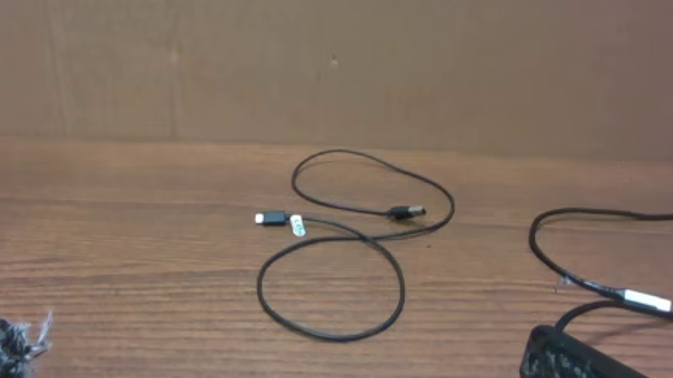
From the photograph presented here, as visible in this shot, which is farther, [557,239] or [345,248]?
[557,239]

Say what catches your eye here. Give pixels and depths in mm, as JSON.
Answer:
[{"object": "flat brown backboard", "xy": [251, 14], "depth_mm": 558}]

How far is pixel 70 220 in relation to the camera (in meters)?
0.448

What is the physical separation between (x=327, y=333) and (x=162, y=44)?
1.319 feet

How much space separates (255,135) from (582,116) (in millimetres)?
393

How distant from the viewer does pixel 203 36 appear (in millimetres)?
567

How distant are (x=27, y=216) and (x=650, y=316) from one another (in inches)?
20.70

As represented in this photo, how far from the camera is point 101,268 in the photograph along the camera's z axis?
1.288 feet

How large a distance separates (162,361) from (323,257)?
158mm

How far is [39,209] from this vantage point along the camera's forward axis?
46.0 cm

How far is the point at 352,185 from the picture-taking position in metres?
0.544

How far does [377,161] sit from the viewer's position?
0.599 meters

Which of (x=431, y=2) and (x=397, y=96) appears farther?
(x=397, y=96)

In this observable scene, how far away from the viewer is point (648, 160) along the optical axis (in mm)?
647

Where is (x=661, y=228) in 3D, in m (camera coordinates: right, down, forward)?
(0.301, 0.036, 0.507)

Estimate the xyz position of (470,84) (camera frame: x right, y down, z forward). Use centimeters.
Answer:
(15.5, -12.3, 60.5)

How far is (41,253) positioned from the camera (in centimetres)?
40.3
